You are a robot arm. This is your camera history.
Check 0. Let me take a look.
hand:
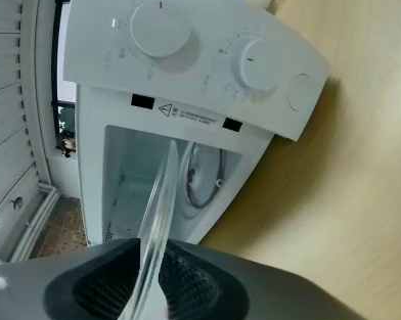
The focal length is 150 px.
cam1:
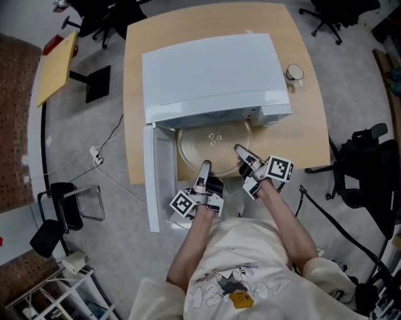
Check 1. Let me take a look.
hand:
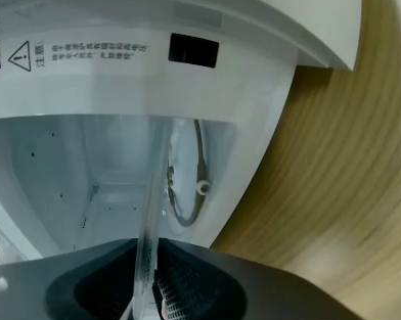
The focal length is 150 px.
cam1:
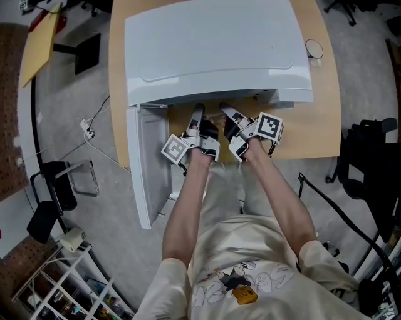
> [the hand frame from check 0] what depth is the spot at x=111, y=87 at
10.1 cm
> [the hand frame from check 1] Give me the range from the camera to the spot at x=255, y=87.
7.8 cm
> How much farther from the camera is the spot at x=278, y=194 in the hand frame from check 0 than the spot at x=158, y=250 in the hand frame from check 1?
10.7 cm
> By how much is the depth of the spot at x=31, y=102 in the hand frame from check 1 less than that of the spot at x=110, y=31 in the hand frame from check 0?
3.7 cm
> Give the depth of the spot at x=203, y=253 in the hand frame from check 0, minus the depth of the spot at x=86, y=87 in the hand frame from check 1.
3.5 cm
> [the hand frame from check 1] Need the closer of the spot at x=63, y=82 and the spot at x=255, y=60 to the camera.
the spot at x=63, y=82
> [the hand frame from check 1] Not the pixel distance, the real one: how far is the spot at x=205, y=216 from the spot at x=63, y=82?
12.9 cm
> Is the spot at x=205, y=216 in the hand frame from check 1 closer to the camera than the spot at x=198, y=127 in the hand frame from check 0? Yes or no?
yes
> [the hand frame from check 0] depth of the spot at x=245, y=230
23.5 cm
